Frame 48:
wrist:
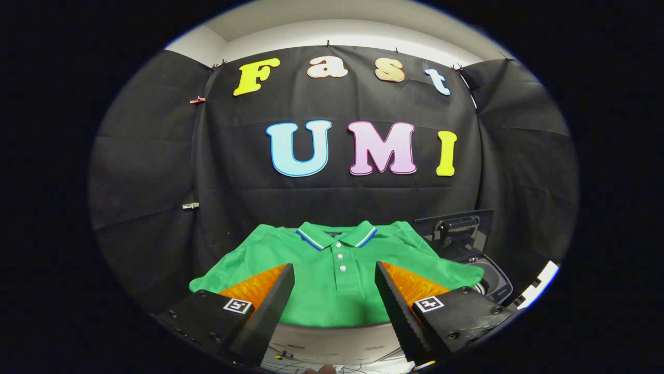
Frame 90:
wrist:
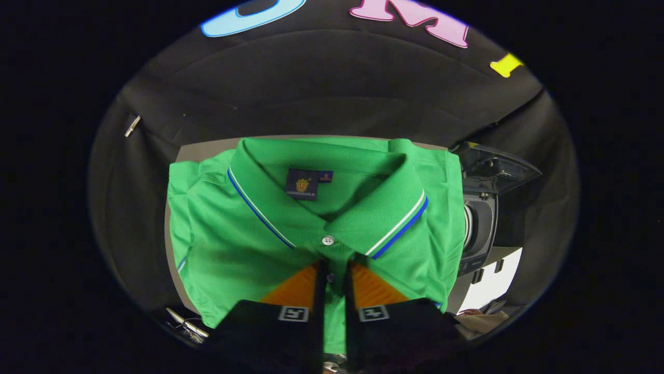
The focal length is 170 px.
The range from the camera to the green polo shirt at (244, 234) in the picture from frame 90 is 146 mm.
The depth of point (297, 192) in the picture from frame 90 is 158 mm.
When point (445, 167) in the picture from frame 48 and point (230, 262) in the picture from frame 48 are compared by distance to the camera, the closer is point (230, 262) in the picture from frame 48.
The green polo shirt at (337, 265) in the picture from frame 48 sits 224 mm from the camera.
